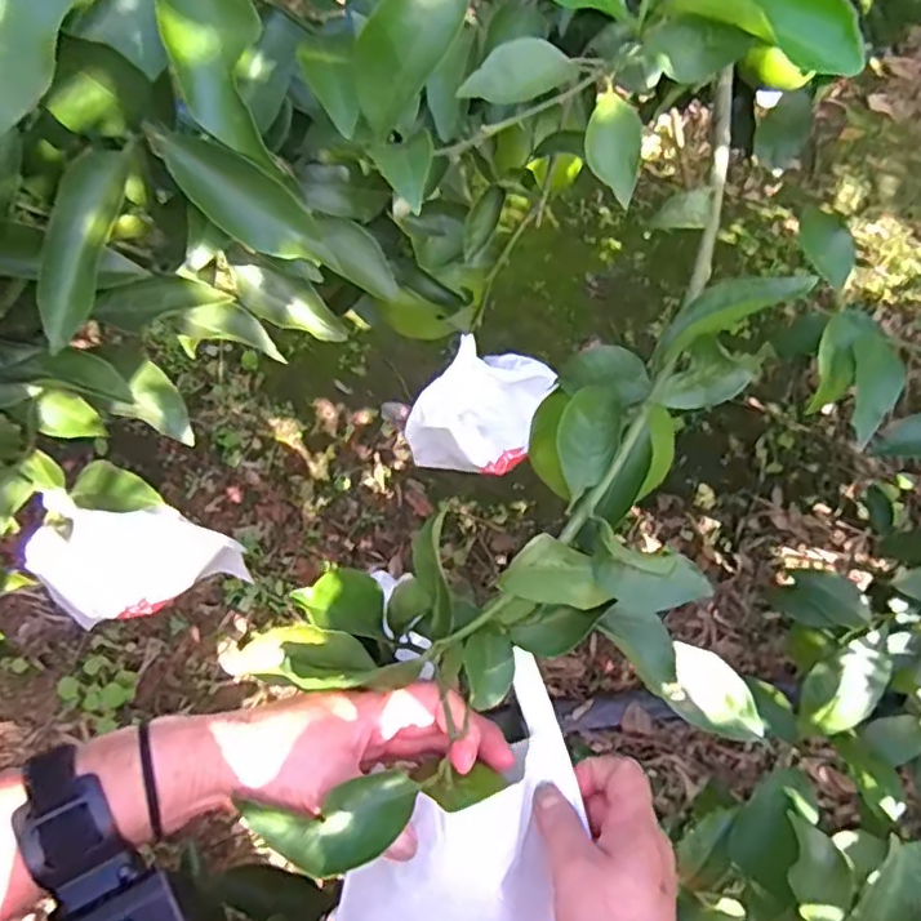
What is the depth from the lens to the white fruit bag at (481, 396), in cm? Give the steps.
Edge pixels: (471, 334), (416, 465)
Actual size across the line of sight ≈ 9.5 cm
Apparent size = √((471 - 416)² + (465 - 334)²) = 142 px
Focal length ≈ 750 px
Depth = focal length · actual size / apparent size = 750 · 9.5 / 142 = 50.2 cm
